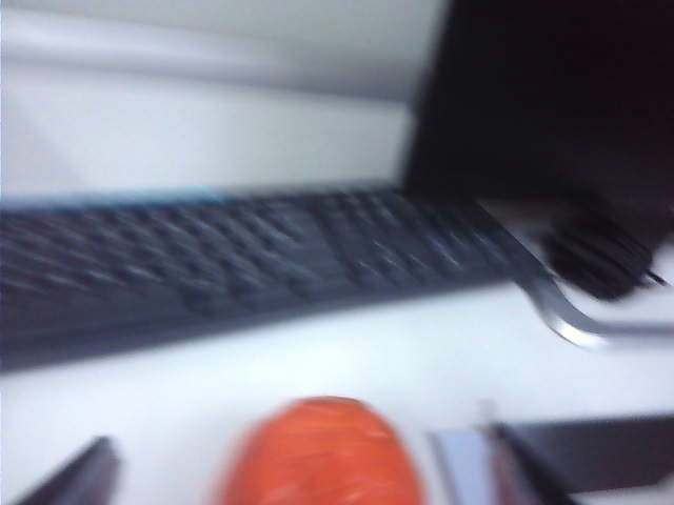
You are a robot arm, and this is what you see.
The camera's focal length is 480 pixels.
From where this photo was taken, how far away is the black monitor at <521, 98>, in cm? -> 25.9 centimetres
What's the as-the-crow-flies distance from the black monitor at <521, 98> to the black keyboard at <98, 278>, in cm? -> 25.0 centimetres
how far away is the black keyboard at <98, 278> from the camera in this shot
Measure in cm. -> 26.4 centimetres
